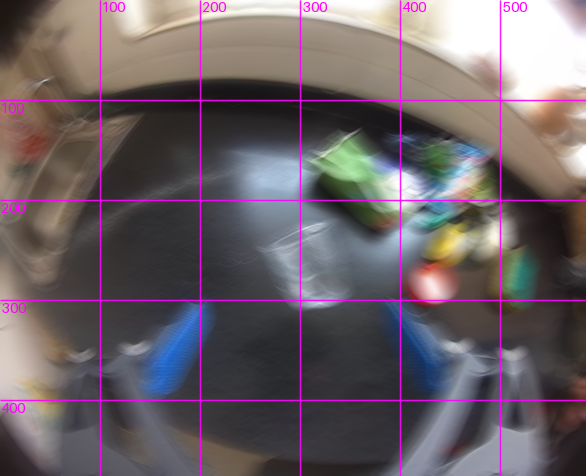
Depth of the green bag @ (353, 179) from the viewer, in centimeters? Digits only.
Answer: 24.3
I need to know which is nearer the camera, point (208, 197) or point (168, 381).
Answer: point (168, 381)
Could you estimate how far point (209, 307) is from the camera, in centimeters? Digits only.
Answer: 22.2
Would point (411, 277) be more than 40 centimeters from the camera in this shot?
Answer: No.
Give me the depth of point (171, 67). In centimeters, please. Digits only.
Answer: 30.2
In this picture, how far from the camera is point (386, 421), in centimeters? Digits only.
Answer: 17.8
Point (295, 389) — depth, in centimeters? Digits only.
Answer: 19.4
